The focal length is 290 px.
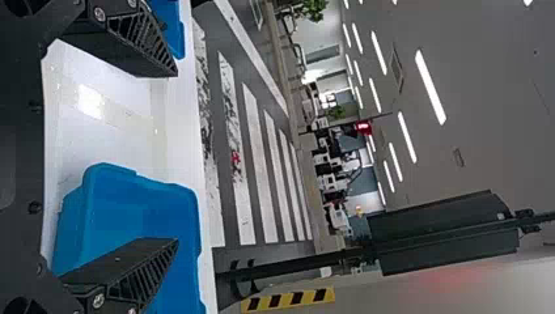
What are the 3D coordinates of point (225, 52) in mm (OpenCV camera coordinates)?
(-725, -1329, 3661)

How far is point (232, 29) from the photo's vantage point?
4.215m

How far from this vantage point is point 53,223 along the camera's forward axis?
1.161 ft

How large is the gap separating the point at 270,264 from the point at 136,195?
1.386m

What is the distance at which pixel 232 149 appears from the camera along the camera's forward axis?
10.023 ft

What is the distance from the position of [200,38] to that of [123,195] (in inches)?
113.74

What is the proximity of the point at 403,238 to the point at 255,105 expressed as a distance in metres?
3.358

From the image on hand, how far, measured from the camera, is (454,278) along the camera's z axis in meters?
2.050

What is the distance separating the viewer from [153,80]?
64.3 centimetres

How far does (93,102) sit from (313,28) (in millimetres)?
8294

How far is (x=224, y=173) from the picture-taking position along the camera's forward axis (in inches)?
107.90

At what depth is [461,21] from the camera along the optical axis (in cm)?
313.4

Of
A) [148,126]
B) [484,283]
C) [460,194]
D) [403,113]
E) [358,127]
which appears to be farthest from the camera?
[358,127]

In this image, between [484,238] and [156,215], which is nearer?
[156,215]

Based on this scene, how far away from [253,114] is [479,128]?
9.481 feet

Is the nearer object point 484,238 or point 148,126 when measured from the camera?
point 148,126

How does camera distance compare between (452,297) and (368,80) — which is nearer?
(452,297)

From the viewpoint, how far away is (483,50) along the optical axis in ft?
9.376

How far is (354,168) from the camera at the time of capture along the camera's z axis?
376.34 inches

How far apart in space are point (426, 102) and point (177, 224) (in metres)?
5.216

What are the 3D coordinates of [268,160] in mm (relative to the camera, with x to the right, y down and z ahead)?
(-202, 71, 4450)

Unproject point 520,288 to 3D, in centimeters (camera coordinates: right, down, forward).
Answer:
(162.6, 90.7, 192.6)

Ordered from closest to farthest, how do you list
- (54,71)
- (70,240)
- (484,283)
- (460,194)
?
(70,240) → (54,71) → (484,283) → (460,194)
